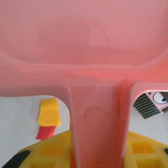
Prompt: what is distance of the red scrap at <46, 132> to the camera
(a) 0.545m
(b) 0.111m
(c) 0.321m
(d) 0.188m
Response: (c) 0.321m

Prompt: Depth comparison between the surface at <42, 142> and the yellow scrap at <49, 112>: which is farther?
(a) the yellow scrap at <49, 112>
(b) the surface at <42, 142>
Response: (a) the yellow scrap at <49, 112>

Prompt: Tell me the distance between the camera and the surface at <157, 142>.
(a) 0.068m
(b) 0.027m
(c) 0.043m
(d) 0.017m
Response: (a) 0.068m

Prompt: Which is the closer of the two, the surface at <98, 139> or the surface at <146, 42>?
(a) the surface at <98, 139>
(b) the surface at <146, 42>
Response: (a) the surface at <98, 139>

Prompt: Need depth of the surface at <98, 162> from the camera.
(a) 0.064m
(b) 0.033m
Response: (a) 0.064m

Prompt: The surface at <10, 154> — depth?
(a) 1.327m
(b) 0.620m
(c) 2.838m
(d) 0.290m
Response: (d) 0.290m

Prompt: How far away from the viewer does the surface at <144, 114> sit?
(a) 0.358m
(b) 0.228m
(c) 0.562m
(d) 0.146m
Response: (a) 0.358m

